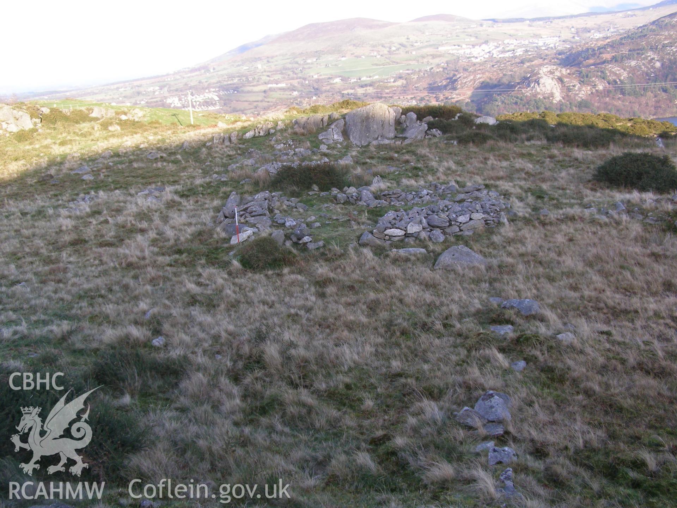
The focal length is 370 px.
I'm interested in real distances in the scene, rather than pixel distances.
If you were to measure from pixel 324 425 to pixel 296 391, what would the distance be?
2.56 feet

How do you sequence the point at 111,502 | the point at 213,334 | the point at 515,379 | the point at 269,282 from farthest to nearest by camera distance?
the point at 269,282, the point at 213,334, the point at 515,379, the point at 111,502

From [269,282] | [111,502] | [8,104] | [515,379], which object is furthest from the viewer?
[8,104]

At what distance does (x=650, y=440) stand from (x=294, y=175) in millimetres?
13427

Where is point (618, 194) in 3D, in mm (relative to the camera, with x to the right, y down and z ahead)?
(9234, -1949, 12367)

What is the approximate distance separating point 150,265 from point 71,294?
1.86 meters

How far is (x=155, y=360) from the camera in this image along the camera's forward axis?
222 inches

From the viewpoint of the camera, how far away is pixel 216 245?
11.0 m

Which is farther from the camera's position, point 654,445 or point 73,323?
point 73,323

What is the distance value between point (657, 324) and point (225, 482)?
655cm

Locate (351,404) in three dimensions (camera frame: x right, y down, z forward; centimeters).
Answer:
(16, 194, 484)

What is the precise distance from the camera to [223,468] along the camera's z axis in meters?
3.73

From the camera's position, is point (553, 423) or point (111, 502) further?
point (553, 423)

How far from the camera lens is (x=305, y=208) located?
1302cm

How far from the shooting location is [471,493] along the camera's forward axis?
3.24 m

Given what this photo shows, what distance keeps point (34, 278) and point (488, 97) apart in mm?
66407

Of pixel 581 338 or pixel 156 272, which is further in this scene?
pixel 156 272

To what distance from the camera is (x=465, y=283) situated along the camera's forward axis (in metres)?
7.92

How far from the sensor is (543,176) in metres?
15.1

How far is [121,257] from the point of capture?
401 inches

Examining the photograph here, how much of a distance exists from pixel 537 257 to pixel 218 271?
770 cm

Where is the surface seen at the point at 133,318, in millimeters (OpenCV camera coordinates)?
(-3895, 1220, 7105)

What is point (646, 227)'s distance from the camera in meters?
9.80
